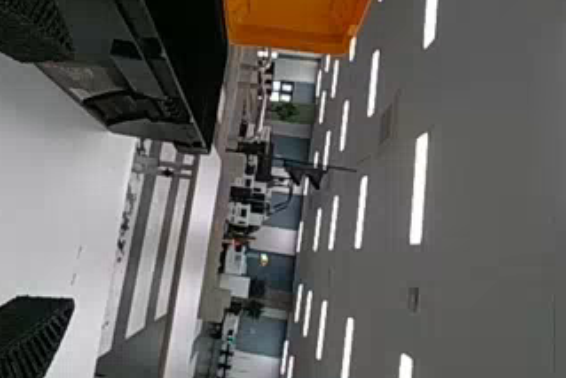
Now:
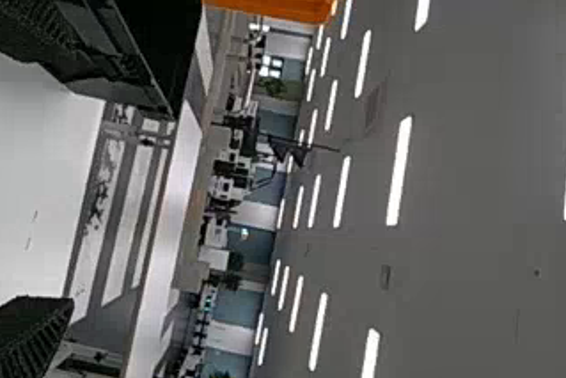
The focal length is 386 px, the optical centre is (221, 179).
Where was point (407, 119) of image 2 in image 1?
[423, 136]
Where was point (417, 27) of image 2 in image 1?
[426, 43]
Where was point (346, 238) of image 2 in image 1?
[369, 259]
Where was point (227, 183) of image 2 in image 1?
[245, 209]
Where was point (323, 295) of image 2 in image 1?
[349, 320]
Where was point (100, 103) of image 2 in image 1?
[133, 140]
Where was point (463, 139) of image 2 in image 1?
[483, 152]
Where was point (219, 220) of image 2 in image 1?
[238, 247]
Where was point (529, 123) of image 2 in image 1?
[551, 133]
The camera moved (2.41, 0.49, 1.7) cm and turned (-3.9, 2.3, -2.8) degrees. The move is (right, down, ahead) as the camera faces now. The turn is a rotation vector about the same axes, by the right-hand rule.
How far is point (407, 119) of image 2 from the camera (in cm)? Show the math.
Match in image 1: (423, 136)
Lens distortion: small
Corrected for the turn = (423, 136) rotated by (3.9, -2.3, 2.8) degrees = (408, 120)
Shift in x = 408 − 407 = 1 px, too small to triangulate
Depth by eye ≈ 449.0 cm
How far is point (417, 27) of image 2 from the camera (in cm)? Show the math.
Match in image 1: (426, 43)
Lens distortion: small
Corrected for the turn = (426, 43) rotated by (3.9, -2.3, 2.8) degrees = (418, 26)
Shift in x = 418 − 417 = 1 px, too small to triangulate
Depth by eye ≈ 481.6 cm
